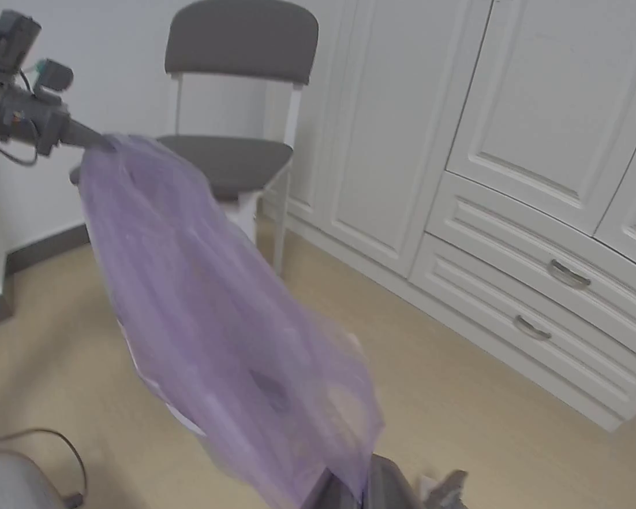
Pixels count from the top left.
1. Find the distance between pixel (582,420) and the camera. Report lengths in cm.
The depth is 56.2 centimetres.
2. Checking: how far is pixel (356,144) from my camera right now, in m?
Roughly 0.926 metres.
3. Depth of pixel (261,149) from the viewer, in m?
Estimated at 0.664 metres.
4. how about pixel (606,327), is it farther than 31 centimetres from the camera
Yes.
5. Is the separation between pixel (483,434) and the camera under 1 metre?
Yes.
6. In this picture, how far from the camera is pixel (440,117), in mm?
Roughly 711 millimetres from the viewpoint.
